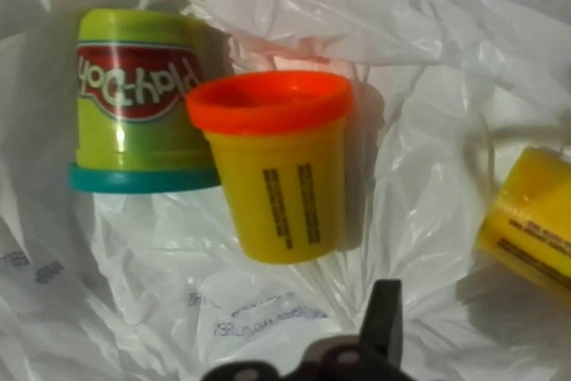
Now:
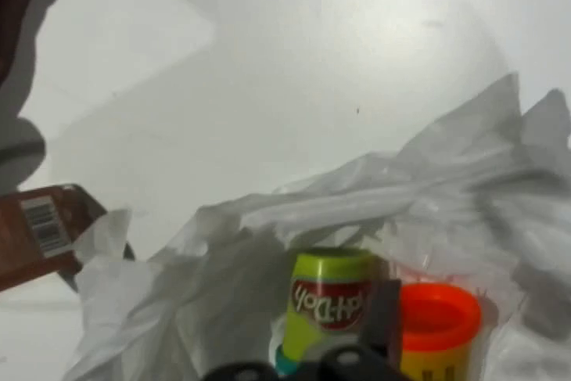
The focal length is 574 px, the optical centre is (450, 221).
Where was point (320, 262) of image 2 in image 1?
[111, 19]
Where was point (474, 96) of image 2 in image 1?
out of view
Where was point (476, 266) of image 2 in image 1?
[339, 21]
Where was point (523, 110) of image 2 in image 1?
out of view
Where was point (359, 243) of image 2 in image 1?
[177, 3]
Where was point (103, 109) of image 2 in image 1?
out of view
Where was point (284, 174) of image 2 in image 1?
out of view
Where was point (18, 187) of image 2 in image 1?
out of view
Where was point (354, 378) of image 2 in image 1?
on the gripper
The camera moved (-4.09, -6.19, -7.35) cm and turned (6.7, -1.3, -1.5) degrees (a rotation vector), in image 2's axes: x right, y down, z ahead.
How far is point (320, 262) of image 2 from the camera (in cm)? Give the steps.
Same point in image 1: (111, 19)
Lens distortion: small
Without the rotation = (111, 19) rotated by (-6.7, 1.3, 1.5) degrees = (144, 86)
Disparity in x = 144 - 320 = -176 px
Pixels from centre = 144 - 450 = -306 px
Depth = (focal length · move right - pixels from centre · move ahead) / disparity = (574 · (-4.09) - (-306) · (-7.35)) / (-176) = (-2347.66 - 2249.1) / (-176) = -4596.76 / (-176) = 26.1 cm
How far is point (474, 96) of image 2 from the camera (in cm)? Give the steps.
Same point in image 1: out of view, so can't triangulate
Depth ≈ 26.0 cm
